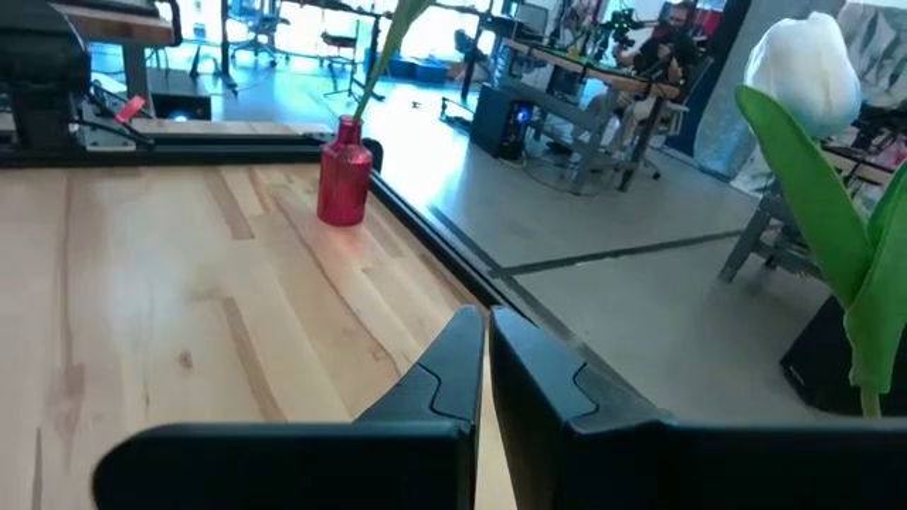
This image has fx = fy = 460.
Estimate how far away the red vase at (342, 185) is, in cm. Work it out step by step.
Real span: about 12.9 cm
Edge pixels: (337, 225), (352, 117)
Span in pixels = sqrt((352 - 337)^2 + (225 - 117)^2) = 109 px
Depth = focal length * real span / span in pixels = 460 * 12.9 / 109 = 54.4 cm
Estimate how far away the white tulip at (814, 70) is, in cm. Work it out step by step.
Real span: about 3.9 cm
Edge pixels: (765, 32), (859, 106)
Span in pixels = sqrt((859 - 765)^2 + (106 - 32)^2) = 120 px
Depth = focal length * real span / span in pixels = 460 * 3.9 / 120 = 14.9 cm
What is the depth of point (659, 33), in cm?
334.1
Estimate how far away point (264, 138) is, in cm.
70.1
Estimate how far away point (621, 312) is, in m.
2.115
